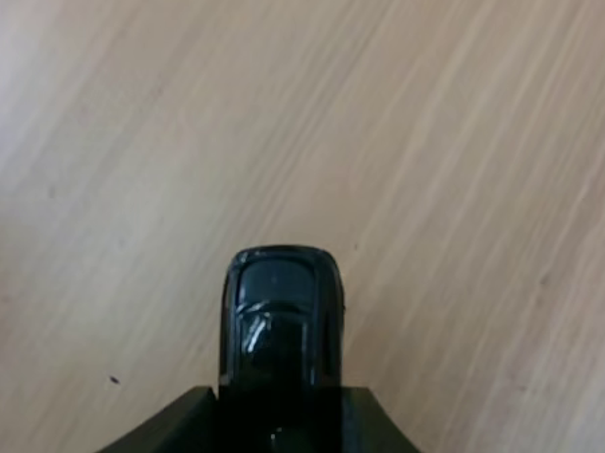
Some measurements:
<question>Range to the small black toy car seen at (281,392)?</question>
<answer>111 millimeters</answer>
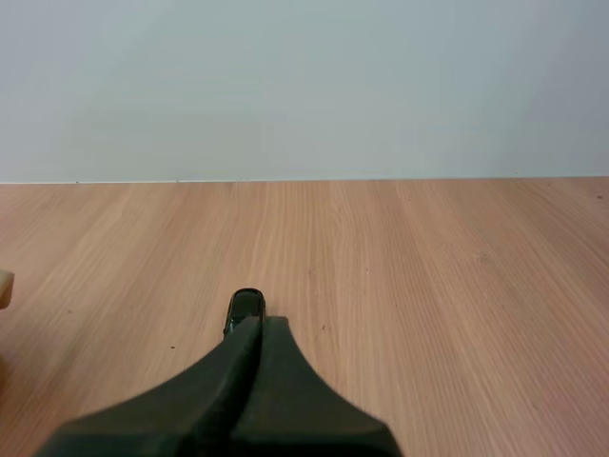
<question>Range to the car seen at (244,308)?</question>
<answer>264 millimeters</answer>
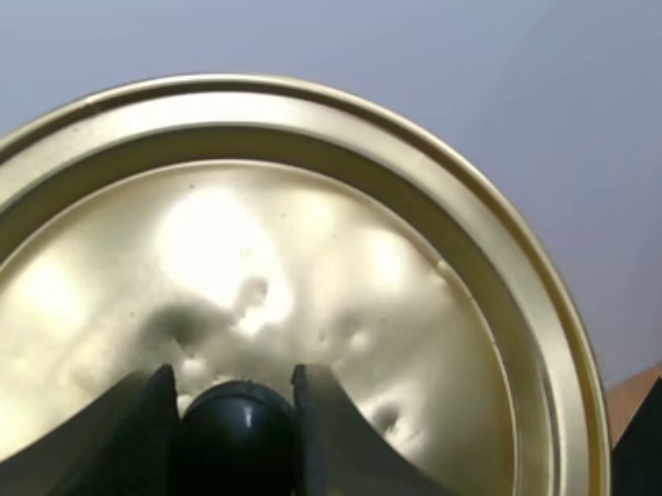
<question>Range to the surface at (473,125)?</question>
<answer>542 millimeters</answer>
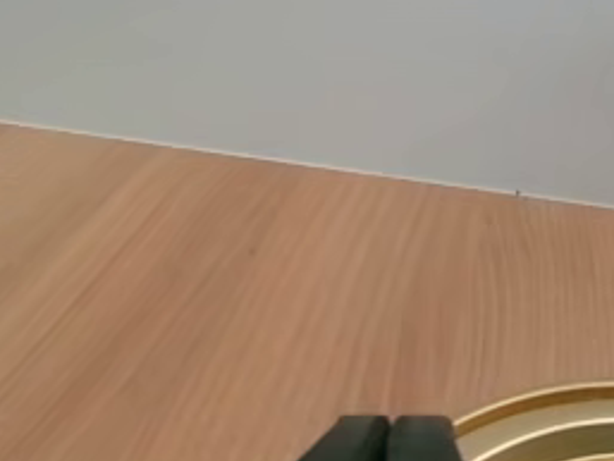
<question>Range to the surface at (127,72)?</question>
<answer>514 millimeters</answer>
